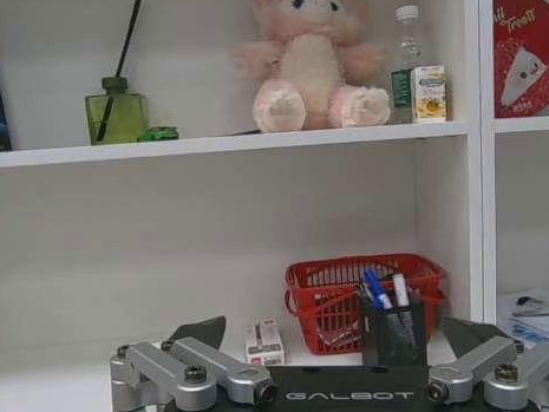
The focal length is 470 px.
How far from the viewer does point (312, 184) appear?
2.791 feet

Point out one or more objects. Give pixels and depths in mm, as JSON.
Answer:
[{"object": "tiny green toy car", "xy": [157, 132], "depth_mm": 670}]

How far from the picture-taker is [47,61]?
819 millimetres

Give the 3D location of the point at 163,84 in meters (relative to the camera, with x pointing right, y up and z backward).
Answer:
(-0.190, 0.210, -0.829)

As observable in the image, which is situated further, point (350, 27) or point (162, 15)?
point (162, 15)

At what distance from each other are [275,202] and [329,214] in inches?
4.03

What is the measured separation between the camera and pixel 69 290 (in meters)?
0.87

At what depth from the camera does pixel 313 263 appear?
85.4cm

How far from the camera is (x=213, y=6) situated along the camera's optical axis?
2.665 feet

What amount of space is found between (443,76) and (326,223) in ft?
1.11

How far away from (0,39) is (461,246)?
0.81m

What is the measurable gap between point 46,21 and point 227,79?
0.31 m

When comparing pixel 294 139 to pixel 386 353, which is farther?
pixel 386 353

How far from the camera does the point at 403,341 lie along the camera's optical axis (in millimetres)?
601

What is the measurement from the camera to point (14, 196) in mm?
849

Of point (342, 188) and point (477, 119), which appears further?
point (342, 188)

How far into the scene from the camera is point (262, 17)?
0.75 meters

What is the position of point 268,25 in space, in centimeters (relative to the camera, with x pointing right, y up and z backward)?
(-0.8, 28.5, -74.7)
